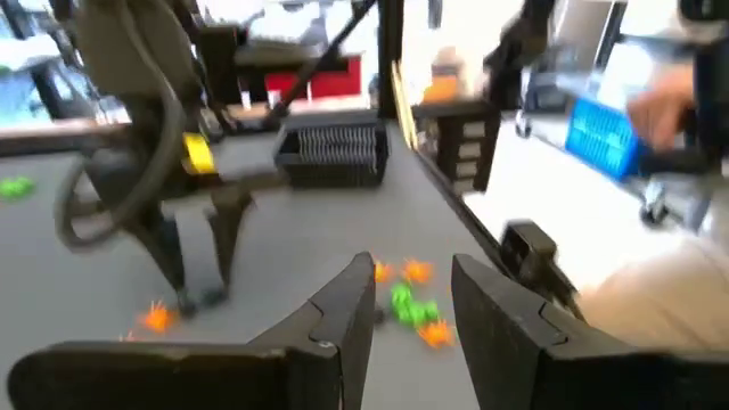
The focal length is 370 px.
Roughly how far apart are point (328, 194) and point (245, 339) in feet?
0.76

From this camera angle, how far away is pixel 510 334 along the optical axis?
6.6cm

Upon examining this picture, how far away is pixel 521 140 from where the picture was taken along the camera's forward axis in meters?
2.69

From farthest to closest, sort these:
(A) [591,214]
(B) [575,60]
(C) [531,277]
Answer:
1. (B) [575,60]
2. (A) [591,214]
3. (C) [531,277]

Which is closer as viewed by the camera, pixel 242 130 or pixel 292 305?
pixel 292 305

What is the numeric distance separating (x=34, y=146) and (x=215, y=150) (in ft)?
0.95

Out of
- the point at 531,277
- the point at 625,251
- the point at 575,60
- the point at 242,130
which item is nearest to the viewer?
the point at 531,277

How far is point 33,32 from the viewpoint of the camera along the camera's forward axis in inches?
100.59

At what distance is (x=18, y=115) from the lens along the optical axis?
231.3cm

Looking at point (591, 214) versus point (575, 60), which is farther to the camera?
point (575, 60)

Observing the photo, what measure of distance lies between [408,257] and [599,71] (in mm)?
3047

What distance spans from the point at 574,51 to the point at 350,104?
289.9 cm

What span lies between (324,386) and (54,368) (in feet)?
0.10

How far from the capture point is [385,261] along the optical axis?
37.9cm

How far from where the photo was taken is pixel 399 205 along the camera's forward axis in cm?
46.7

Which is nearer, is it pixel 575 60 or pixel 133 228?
pixel 133 228

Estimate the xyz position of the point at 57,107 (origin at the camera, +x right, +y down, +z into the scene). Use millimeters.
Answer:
(-1575, -513, 1852)

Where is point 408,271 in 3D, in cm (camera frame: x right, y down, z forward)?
(4.0, 6.2, 36.3)

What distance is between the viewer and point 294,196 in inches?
19.08

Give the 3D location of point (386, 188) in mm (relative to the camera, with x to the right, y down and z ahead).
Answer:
(26, -27, 503)

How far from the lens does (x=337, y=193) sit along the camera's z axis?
490 millimetres

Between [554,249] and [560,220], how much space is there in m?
1.71

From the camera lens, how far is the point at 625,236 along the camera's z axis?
67.14 inches
